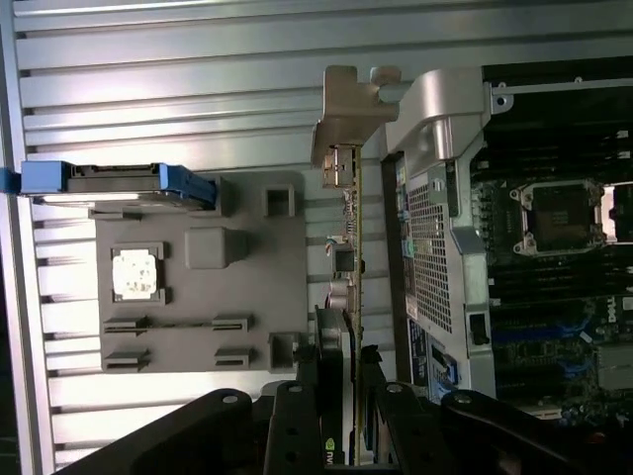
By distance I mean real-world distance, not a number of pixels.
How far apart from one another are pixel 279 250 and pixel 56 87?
0.966ft

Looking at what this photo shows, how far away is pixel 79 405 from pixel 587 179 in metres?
0.586

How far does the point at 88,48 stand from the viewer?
0.409 meters

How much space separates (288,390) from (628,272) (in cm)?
43.4

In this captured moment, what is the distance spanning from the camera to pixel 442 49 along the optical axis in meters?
0.408

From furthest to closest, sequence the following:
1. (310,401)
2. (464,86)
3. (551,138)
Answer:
(551,138) → (464,86) → (310,401)

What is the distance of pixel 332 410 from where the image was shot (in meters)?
0.137

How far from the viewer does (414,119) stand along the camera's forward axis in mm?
267

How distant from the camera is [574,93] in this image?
0.258 meters

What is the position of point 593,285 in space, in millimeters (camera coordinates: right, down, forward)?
(288, 45, 399)

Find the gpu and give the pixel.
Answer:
(349,247)

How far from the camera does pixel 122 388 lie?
0.415m

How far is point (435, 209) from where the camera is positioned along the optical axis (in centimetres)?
28.6

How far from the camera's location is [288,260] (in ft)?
1.344

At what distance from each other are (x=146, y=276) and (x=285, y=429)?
1.131ft

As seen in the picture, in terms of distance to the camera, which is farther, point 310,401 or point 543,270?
point 543,270

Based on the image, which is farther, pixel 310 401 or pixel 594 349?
pixel 594 349

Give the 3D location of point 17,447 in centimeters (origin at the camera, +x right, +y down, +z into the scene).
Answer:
(-32.3, 22.3, 41.8)
